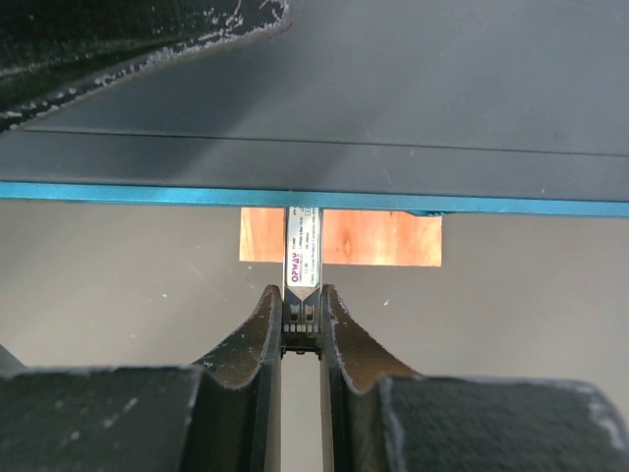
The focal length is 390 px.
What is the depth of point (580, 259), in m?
0.459
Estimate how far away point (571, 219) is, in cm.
46.0
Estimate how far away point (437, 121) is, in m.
0.126
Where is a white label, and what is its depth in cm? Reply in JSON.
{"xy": [302, 228], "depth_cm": 12.9}
